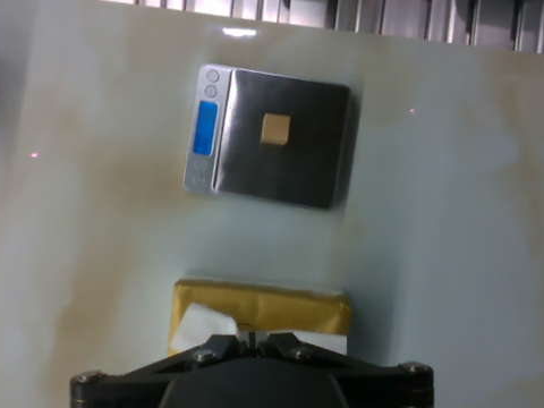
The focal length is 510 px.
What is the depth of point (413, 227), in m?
0.429
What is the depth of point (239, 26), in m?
0.420
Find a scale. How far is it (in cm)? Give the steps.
Location: (266, 146)
Edges: (192, 126), (346, 148)
Span in the image = √((346 - 192)² + (148 - 126)²) = 156 px
Real span ≈ 12.5 cm
Depth = focal length · real span / span in the image = 510 · 12.5 / 156 = 40.9 cm
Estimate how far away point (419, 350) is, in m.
0.430
